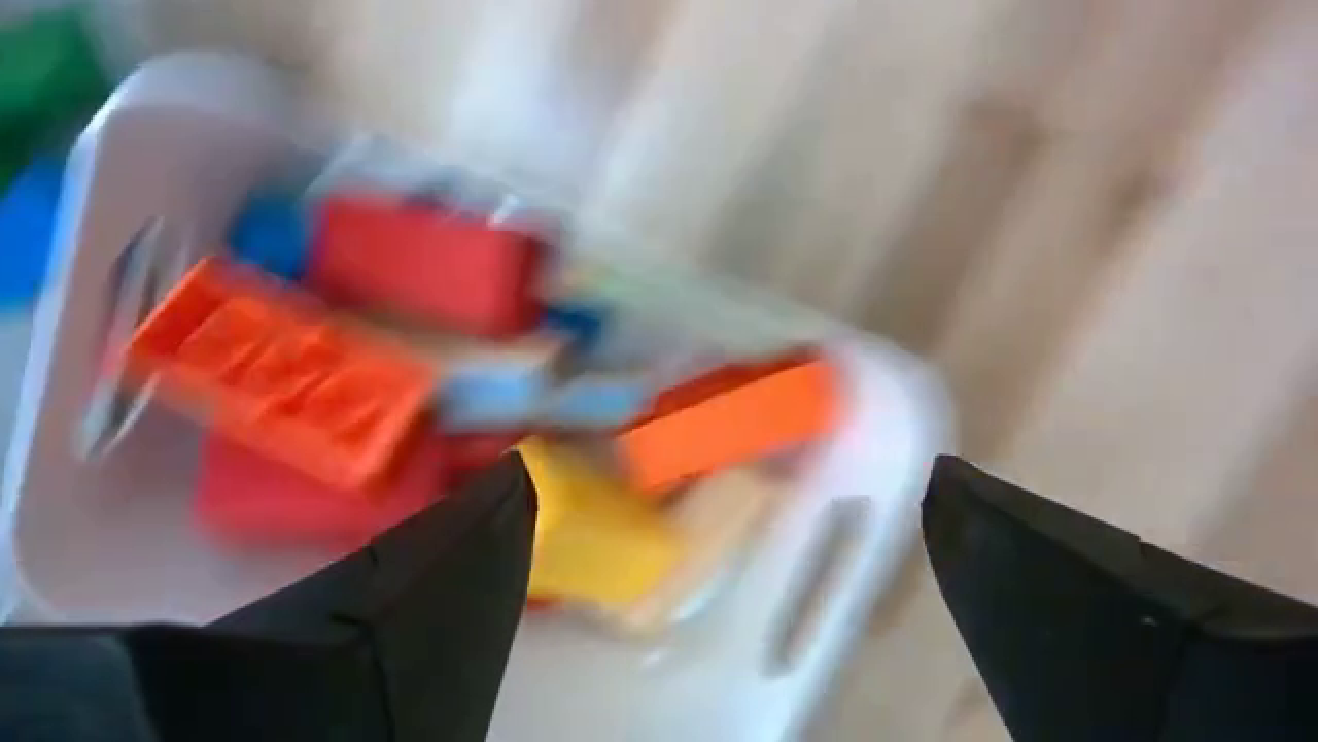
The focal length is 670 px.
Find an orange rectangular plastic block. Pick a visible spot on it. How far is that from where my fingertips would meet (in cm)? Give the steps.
Where the fingertips would meet: pixel (726, 493), depth ≈ 11.0 cm
Orange rectangular plastic block: pixel (752, 409), depth ≈ 19.1 cm
Forward = object depth - fingertip depth = 19.1 - 11.0 = 8.1 cm
Right of the fingertips ≈ 1.5 cm
Down from the fingertips ≈ -1.0 cm
Straight-line distance = √(forward² + right² + down²) = √(8.1² + 1.5² + (-1.0)²) = 8.3 cm
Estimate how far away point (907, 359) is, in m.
0.235
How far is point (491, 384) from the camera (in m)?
0.189
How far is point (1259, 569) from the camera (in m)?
0.266
